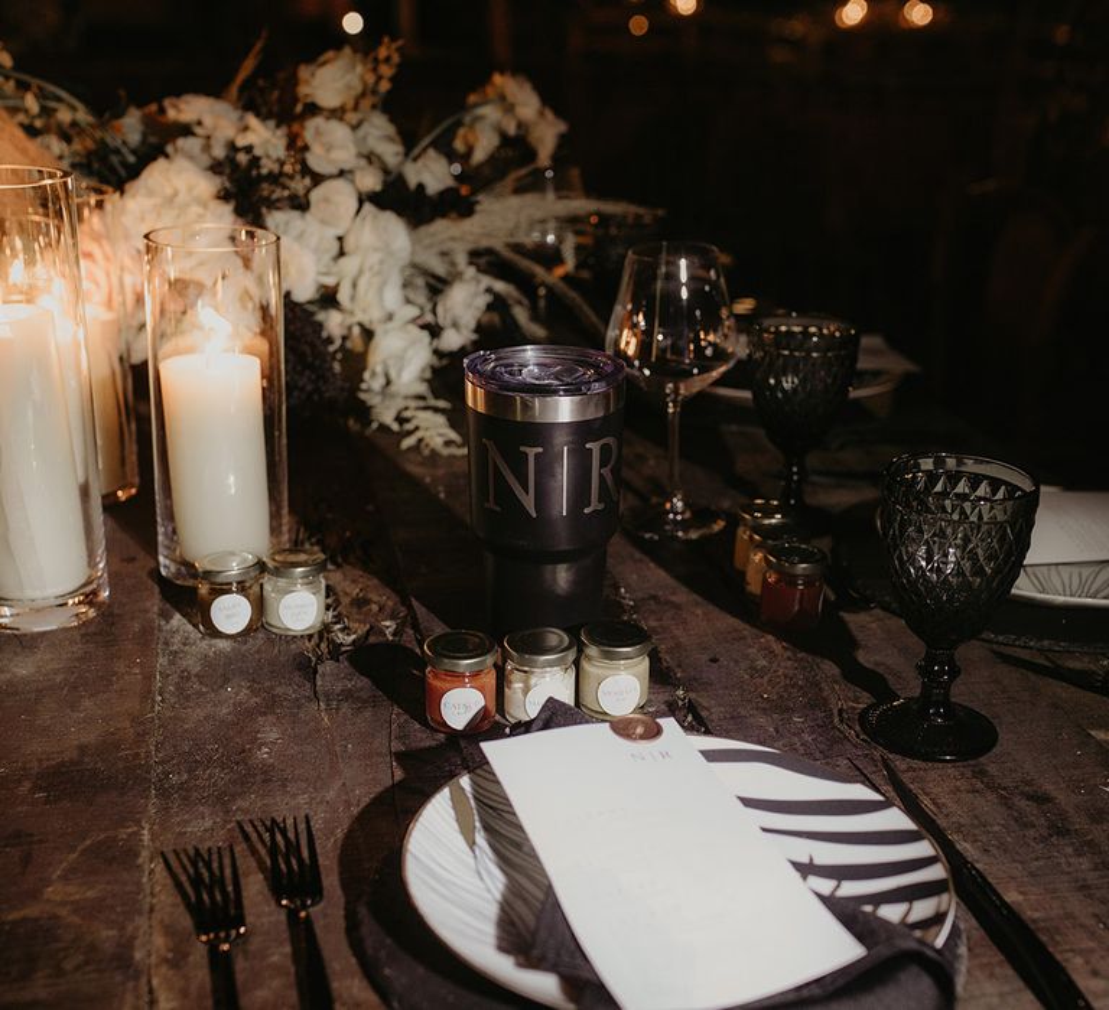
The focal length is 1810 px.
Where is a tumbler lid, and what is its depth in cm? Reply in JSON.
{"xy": [543, 383], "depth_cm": 113.5}
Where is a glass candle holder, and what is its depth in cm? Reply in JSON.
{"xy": [215, 393], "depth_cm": 124.9}
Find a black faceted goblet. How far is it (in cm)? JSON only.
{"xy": [949, 586], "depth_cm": 105.4}
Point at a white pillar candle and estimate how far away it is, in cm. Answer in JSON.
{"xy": [215, 452], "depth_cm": 125.8}
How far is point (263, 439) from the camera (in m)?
1.29
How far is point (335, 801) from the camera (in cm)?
101.8
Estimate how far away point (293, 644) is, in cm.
118.6
